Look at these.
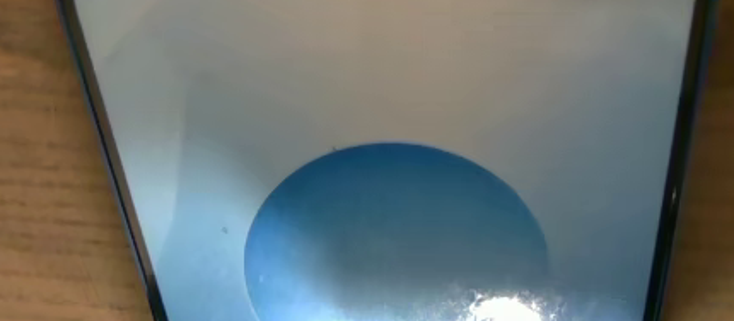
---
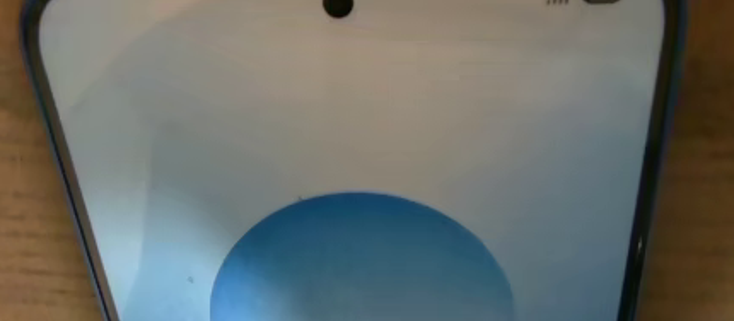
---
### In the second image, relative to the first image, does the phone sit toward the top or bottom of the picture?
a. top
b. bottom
b

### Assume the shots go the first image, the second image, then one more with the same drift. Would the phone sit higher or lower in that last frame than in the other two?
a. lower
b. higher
a

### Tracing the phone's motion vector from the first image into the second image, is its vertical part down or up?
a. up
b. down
b

